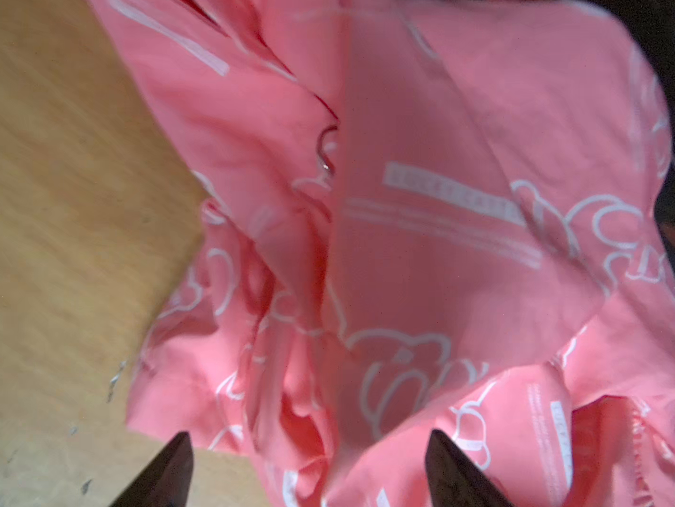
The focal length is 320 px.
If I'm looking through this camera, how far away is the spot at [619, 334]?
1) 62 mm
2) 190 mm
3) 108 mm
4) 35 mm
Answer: 2)
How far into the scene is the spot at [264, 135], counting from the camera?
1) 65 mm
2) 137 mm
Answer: 2)
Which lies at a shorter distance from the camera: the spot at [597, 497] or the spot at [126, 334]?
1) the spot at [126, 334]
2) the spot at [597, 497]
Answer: 1)
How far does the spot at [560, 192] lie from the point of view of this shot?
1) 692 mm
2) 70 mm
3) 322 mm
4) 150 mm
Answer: 4)
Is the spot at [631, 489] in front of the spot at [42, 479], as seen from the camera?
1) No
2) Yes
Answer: 1)
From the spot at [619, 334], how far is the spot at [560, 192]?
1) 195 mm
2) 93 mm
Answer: 2)
